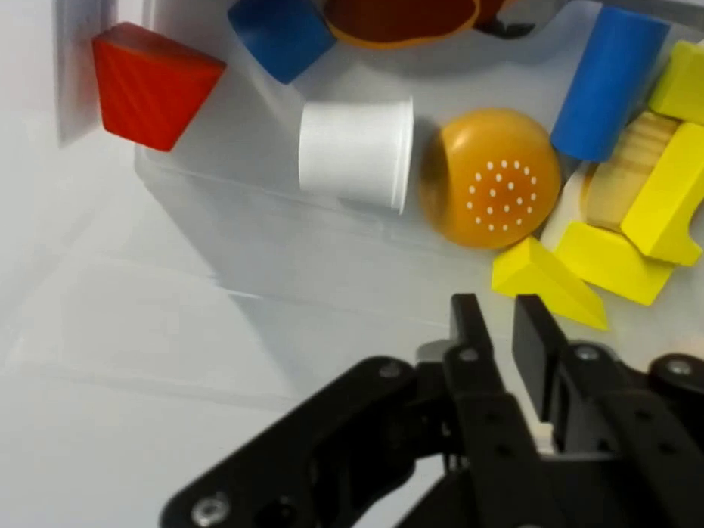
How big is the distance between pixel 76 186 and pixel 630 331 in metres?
0.316

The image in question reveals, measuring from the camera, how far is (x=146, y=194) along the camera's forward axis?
0.906 ft

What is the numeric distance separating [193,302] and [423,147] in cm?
14.9

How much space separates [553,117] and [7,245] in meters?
0.274

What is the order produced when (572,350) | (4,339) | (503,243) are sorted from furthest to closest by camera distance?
(4,339)
(503,243)
(572,350)

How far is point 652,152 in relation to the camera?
25.4 centimetres

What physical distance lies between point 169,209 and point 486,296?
6.92 inches

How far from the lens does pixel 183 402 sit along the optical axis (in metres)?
0.348

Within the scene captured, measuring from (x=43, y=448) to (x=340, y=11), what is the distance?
32.0 centimetres

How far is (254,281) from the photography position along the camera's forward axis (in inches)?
11.95

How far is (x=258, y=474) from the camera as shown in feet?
0.301

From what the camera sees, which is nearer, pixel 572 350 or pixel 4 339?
pixel 572 350

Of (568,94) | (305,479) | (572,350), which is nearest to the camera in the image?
(305,479)

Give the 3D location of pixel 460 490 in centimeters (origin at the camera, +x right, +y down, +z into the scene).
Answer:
(1.7, 3.6, 8.6)

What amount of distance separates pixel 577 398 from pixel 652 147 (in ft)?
0.631

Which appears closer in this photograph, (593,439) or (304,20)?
(593,439)

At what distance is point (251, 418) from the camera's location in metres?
0.358

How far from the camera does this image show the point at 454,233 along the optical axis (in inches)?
10.59

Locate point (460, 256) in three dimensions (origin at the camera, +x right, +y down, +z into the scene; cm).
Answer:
(6.0, -0.4, 29.9)

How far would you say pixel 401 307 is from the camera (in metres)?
0.315

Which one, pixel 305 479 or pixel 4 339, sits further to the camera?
pixel 4 339

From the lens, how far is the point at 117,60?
20.2 cm

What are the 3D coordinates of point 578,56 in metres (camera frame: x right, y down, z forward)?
(0.102, -0.094, 0.244)
